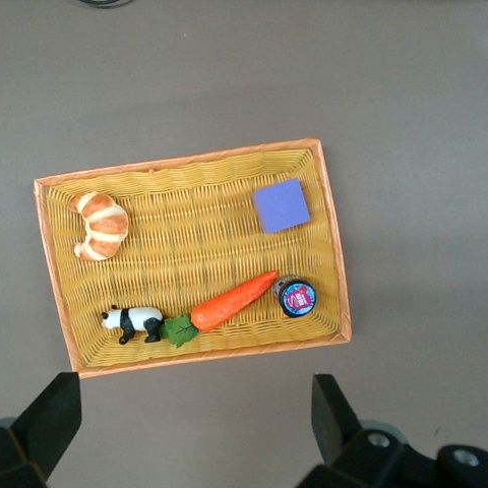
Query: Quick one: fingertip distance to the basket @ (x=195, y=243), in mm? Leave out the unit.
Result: 437
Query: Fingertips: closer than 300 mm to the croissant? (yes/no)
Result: no
